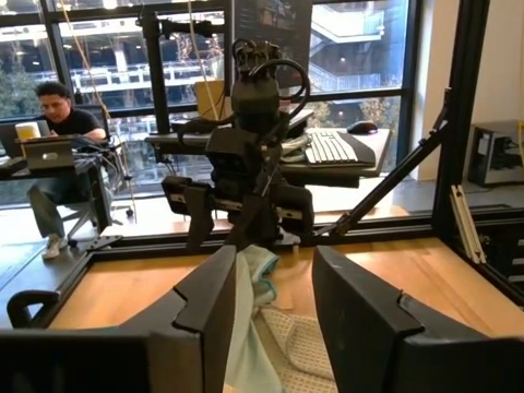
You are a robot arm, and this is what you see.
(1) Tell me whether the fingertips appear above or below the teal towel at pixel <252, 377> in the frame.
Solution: above
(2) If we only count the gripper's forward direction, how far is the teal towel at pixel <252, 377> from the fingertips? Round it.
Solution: approximately 22 centimetres
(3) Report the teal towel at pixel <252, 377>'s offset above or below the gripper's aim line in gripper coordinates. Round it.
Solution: down 28 centimetres
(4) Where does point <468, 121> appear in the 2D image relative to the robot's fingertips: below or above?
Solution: above
